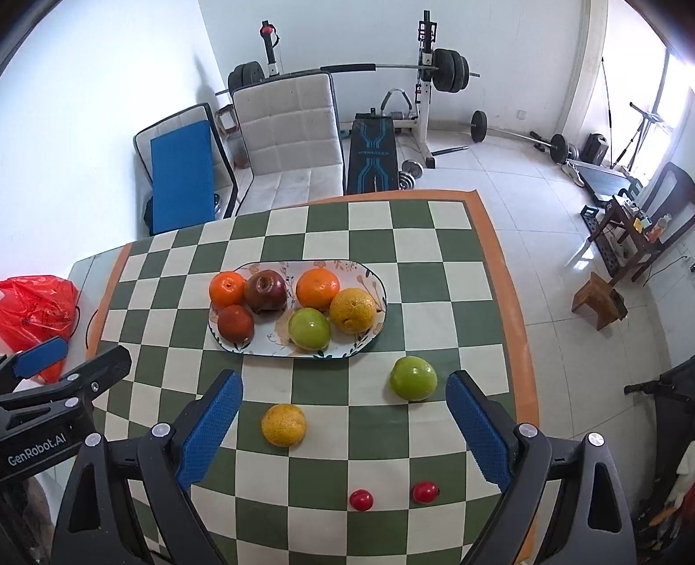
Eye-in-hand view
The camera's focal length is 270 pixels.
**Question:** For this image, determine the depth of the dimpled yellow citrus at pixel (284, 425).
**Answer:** Around 0.282 m.

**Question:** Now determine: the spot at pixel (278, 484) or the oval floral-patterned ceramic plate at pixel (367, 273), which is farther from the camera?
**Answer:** The oval floral-patterned ceramic plate at pixel (367, 273), by depth.

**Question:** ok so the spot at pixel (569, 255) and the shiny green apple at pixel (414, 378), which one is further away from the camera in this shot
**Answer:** The more distant is the spot at pixel (569, 255).

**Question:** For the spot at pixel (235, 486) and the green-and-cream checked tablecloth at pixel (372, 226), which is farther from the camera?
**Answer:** I'd go with the green-and-cream checked tablecloth at pixel (372, 226).

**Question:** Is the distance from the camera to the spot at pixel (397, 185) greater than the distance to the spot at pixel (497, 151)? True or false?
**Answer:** false

